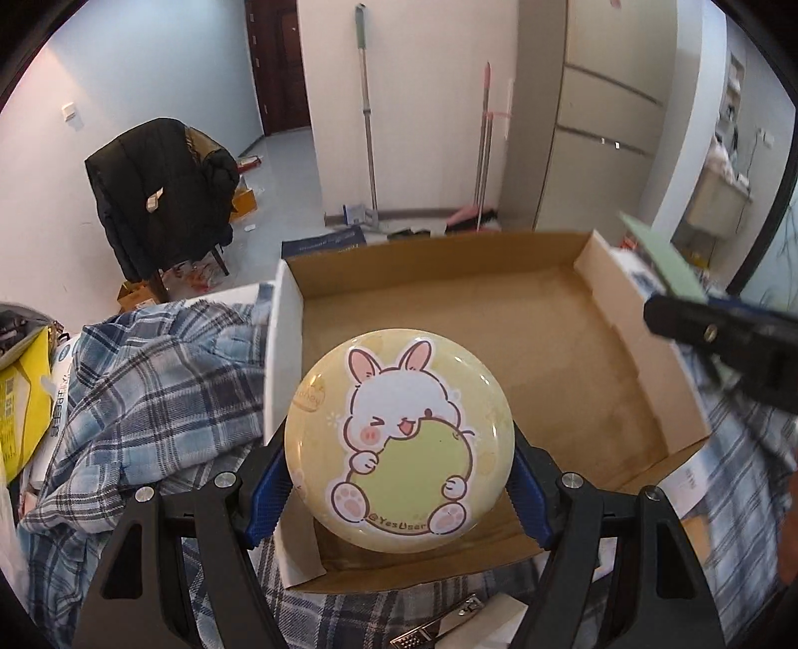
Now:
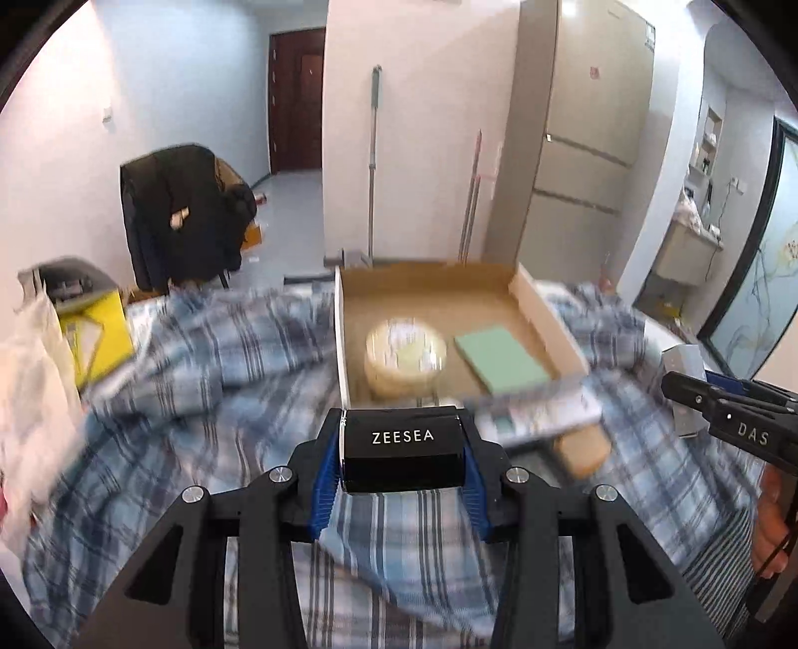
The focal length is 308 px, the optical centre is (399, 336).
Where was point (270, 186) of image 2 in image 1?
[264, 148]
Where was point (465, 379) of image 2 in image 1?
hidden
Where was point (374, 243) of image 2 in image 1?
[378, 195]
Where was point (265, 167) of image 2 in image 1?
[257, 129]
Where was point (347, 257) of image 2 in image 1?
[350, 213]
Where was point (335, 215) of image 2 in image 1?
[331, 169]
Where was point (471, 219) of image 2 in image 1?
[486, 161]
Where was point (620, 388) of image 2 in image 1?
[719, 426]
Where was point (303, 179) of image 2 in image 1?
[298, 137]
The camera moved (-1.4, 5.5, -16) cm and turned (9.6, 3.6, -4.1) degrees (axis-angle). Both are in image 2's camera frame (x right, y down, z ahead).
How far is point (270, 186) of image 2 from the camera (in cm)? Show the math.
Same point in image 1: (264, 148)
Lens distortion: too large to triangulate
Depth by eye ≈ 312.8 cm
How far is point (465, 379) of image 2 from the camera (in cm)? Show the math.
Same point in image 1: hidden, so can't triangulate
Depth by eye ≈ 29.7 cm
